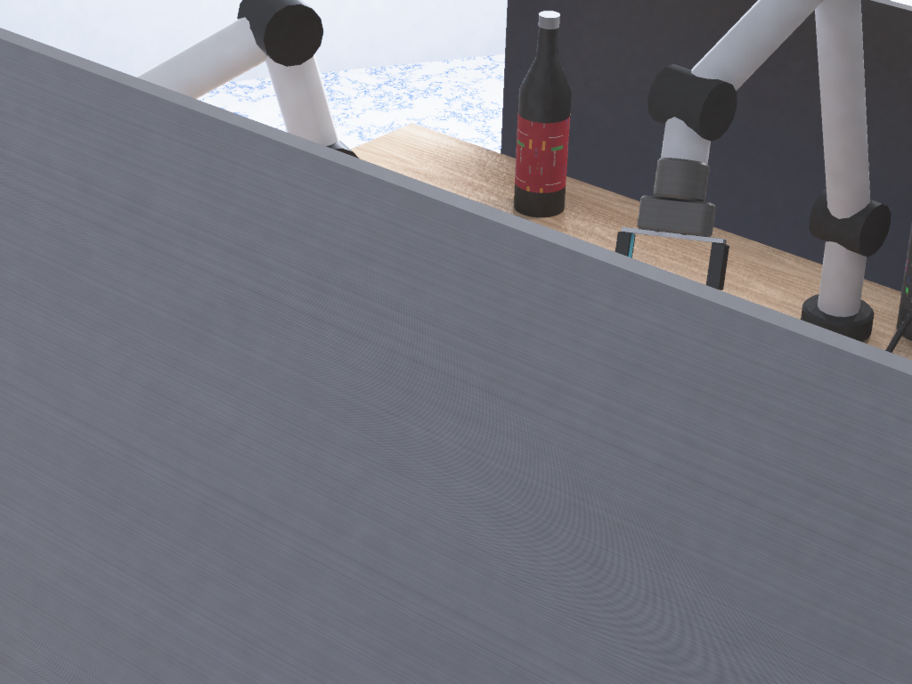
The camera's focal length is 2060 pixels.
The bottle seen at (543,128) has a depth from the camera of 2.97 m.
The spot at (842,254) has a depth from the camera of 2.67 m.
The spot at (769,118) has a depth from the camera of 3.21 m.
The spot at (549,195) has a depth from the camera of 3.03 m.
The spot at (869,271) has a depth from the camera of 3.19 m.
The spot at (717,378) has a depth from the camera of 1.57 m.
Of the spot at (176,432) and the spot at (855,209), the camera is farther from the spot at (855,209).
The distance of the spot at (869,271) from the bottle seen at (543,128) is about 0.59 m.
